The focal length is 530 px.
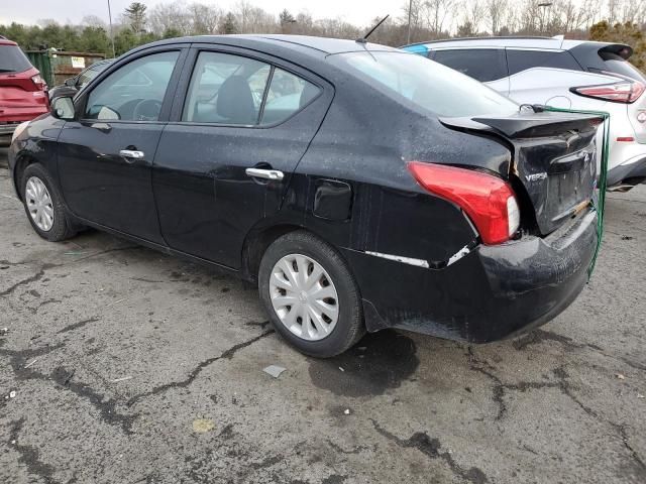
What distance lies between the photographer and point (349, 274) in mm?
2541

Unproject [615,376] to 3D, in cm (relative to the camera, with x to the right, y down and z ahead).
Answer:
(152, 70, 274)

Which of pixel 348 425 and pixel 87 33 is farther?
pixel 87 33

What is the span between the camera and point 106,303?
3.47 meters

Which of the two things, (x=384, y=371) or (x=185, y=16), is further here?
(x=185, y=16)

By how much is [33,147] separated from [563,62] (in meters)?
4.94

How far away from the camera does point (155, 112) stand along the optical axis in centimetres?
338

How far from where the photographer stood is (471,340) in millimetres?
2301

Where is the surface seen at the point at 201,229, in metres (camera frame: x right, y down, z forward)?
(-0.73, -0.08, 3.16)

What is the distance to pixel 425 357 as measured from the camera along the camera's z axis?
2.89 metres

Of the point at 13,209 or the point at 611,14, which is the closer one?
the point at 13,209

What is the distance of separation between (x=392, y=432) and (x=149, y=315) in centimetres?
176

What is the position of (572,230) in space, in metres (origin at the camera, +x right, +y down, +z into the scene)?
(1.22, -0.06, 2.56)

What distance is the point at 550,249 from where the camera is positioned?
230 cm

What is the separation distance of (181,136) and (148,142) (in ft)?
0.99

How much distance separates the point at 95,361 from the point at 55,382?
0.75 ft

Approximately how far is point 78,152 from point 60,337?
59.0 inches

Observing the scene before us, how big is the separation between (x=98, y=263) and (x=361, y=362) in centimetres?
243

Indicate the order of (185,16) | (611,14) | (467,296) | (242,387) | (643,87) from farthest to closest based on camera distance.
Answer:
1. (185,16)
2. (611,14)
3. (643,87)
4. (242,387)
5. (467,296)

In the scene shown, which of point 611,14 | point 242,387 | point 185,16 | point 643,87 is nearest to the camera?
point 242,387

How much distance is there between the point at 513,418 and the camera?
240cm

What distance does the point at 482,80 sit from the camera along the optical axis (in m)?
5.72

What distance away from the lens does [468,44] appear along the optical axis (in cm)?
596
